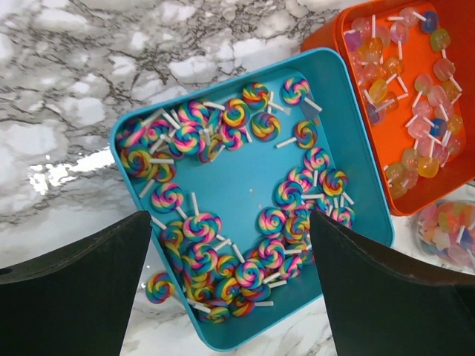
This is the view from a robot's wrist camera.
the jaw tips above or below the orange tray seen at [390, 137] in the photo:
Below.
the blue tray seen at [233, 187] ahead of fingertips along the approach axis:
8 cm.
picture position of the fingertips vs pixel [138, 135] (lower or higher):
Lower.
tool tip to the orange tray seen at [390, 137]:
24 cm.
